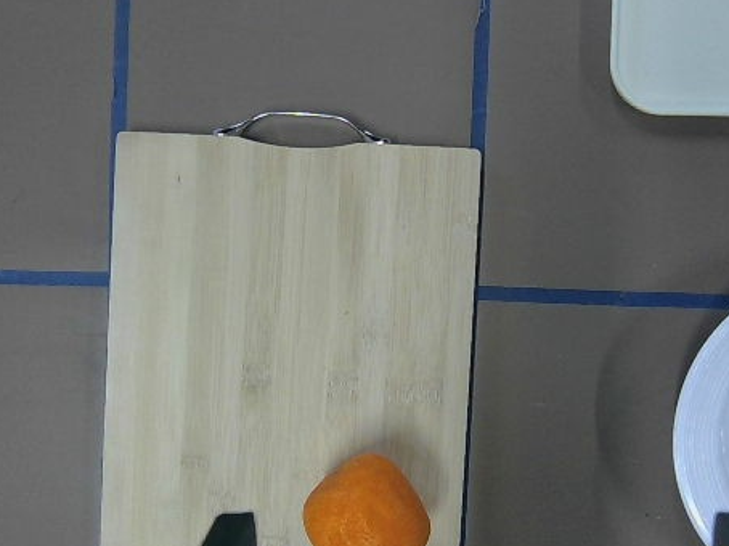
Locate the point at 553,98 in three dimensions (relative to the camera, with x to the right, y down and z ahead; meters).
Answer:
(0.125, -0.116, 0.491)

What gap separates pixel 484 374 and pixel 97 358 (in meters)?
0.26

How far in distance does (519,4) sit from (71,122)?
12.20 inches

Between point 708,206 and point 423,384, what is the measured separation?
22.4cm

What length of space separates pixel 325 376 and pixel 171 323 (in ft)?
0.36

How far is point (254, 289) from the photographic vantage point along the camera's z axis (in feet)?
1.63

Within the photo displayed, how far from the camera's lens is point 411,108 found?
1.633 ft

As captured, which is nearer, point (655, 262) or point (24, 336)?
point (655, 262)

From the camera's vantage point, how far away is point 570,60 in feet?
1.60

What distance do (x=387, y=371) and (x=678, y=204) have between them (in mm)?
223

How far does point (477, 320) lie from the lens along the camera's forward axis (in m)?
0.50

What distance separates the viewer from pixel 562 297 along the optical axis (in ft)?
1.61

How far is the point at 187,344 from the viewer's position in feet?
1.65

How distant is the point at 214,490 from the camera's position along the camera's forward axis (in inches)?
19.69

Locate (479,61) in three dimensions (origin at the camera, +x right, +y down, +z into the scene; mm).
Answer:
(76, -140, 494)

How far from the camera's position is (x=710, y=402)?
458mm

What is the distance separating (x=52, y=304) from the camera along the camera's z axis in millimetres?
519

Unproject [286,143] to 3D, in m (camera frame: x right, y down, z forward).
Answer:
(-0.052, -0.086, 0.503)

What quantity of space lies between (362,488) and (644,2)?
0.36 meters
